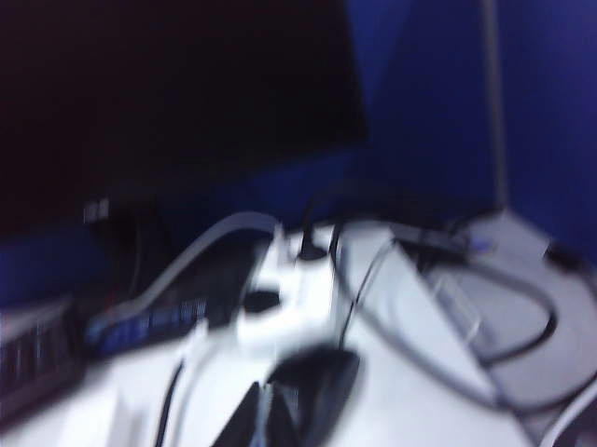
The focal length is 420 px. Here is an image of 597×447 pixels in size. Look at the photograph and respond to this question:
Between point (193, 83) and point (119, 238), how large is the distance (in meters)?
0.233

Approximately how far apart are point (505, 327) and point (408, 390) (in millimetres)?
174

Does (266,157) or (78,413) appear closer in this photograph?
(78,413)

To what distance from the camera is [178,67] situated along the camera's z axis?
0.422 metres

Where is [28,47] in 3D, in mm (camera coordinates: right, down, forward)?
(-262, -166, 403)

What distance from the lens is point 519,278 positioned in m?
0.508

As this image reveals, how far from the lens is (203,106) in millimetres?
440

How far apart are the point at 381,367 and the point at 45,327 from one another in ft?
1.317

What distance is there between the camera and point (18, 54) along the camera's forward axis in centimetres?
40.4

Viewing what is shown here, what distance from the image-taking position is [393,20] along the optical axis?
21.17 inches

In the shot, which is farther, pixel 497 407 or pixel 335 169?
pixel 335 169

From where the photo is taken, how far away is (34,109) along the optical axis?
42.6cm

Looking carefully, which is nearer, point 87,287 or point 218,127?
point 218,127

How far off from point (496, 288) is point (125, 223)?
1.507 ft

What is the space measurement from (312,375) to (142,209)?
0.968 feet

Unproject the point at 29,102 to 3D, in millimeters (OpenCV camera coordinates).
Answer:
(-273, -119, 423)

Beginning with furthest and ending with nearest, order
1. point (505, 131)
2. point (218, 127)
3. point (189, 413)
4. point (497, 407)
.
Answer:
point (505, 131), point (218, 127), point (189, 413), point (497, 407)

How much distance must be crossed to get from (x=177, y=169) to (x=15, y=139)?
0.534ft

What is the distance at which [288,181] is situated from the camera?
622mm

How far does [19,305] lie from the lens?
2.157 ft

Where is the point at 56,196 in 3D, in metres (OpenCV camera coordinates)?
(-0.270, -0.029, 0.465)

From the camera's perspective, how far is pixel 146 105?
43.4 cm

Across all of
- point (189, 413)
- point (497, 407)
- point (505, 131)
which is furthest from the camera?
point (505, 131)
